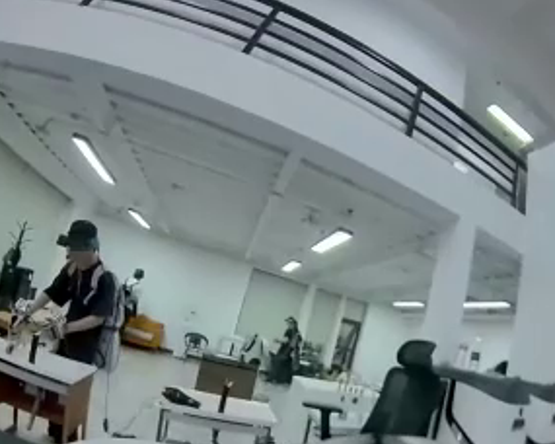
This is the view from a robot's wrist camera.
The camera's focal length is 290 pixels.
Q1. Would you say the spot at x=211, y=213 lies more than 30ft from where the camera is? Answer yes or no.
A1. no

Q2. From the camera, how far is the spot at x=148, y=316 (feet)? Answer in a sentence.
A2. Its depth is about 19.5ft.

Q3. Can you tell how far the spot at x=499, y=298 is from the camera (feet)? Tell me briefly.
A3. Depth: 12.5ft.

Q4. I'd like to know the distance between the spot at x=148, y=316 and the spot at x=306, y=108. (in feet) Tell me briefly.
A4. Close to 17.9ft.

